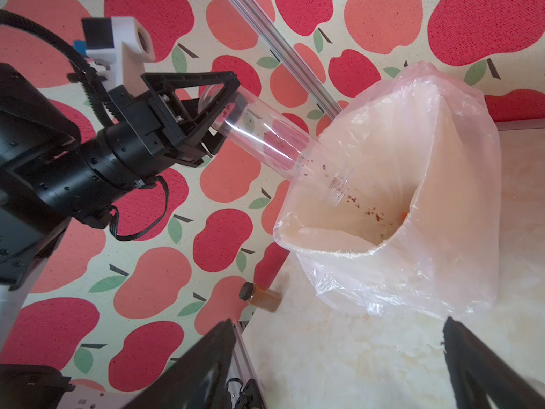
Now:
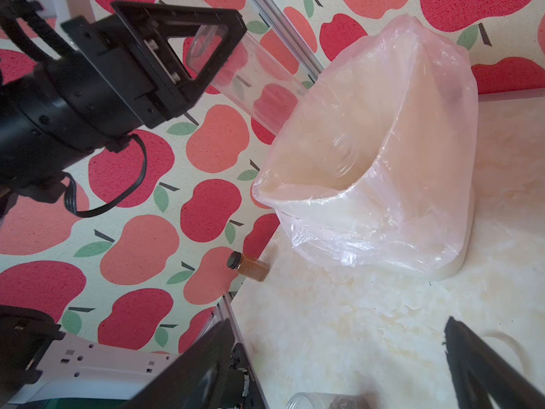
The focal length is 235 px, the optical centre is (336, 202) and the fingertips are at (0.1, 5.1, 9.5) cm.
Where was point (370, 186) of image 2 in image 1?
[401, 243]
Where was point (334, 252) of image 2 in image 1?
[360, 299]
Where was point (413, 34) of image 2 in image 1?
[433, 85]
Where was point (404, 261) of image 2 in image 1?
[433, 311]
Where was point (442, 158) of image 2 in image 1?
[469, 207]
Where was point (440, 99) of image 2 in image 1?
[462, 147]
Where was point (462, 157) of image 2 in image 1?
[489, 205]
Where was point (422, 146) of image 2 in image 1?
[449, 198]
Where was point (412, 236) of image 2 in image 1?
[444, 292]
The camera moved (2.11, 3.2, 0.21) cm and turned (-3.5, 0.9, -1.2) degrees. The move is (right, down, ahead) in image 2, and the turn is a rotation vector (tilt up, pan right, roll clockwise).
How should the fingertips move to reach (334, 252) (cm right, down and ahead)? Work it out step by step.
Same point in image 1: (360, 299)
Lens distortion: small, but non-square pixels can throw off triangulation
Estimated depth ≈ 24.7 cm
Right of the camera ≈ -0.2 cm
Down from the camera ≈ 4.9 cm
From the fingertips = (right, down, depth) - fingertips = (-0.2, 4.9, 24.7) - (0.1, 5.1, 9.5) = (-0.3, -0.2, 15.2) cm
Between the fingers? no
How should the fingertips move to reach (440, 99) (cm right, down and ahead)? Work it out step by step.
Same point in image 1: (462, 147)
Lens distortion: small, but non-square pixels can throw off triangulation
Estimated depth ≈ 22.6 cm
Right of the camera ≈ 9.9 cm
Down from the camera ≈ -9.2 cm
From the fingertips = (right, down, depth) - fingertips = (9.9, -9.2, 22.6) - (0.1, 5.1, 9.5) = (9.8, -14.3, 13.1) cm
Between the fingers? no
